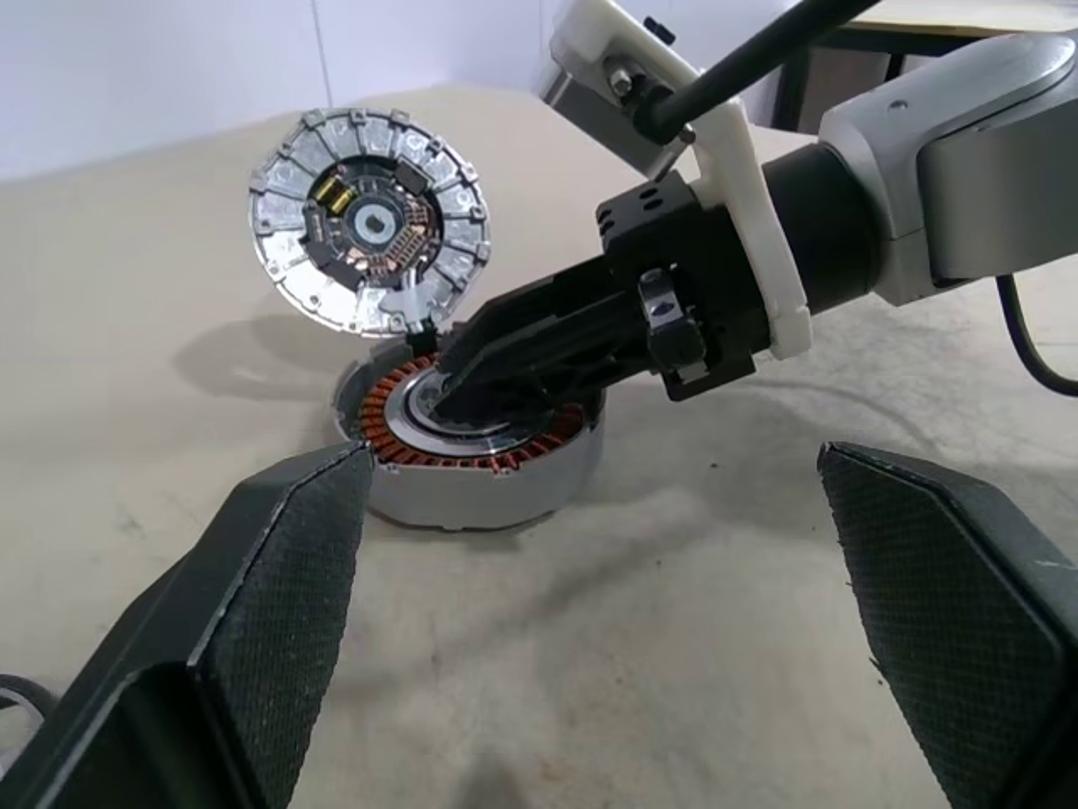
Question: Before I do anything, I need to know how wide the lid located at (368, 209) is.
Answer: I'd put it at 85 mm.

